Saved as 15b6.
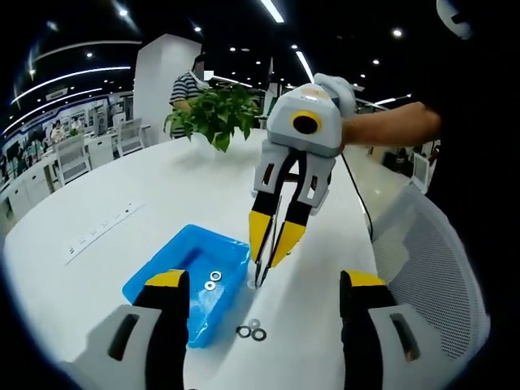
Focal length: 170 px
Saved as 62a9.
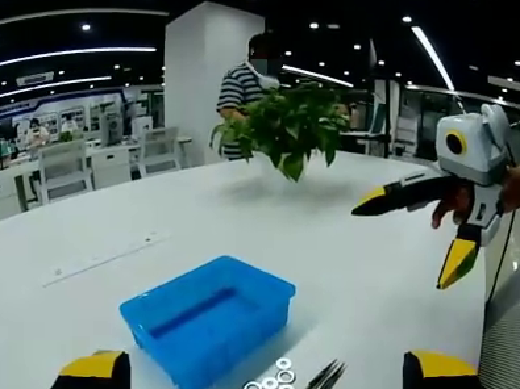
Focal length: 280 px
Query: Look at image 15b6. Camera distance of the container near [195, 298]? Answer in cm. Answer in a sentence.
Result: The container near [195, 298] has a depth from the camera of 20.1 cm.
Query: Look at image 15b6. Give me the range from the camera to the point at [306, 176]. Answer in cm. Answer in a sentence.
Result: From where the picture was taken, the point at [306, 176] is about 17.6 cm away.
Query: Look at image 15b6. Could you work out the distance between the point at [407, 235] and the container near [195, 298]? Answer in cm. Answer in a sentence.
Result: The distance from the point at [407, 235] to the container near [195, 298] is 41.9 cm.
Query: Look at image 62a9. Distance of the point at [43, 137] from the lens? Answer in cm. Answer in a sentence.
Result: The distance between the lens and the point at [43, 137] is 372.3 cm.
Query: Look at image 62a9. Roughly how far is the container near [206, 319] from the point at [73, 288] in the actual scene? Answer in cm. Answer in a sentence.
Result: The segment joining the container near [206, 319] and the point at [73, 288] has a length of 24.5 cm.
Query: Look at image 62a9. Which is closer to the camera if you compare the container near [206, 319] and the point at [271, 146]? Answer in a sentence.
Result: Checking the container near [206, 319] against the point at [271, 146], the one with less depth is the container near [206, 319].
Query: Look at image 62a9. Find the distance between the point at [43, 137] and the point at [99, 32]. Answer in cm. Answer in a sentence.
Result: distance from the point at [43, 137] to the point at [99, 32] is roughly 200.5 cm
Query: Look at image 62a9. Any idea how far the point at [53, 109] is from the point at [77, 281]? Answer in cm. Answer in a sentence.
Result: The actual distance between the point at [53, 109] and the point at [77, 281] is close to 592.2 cm.
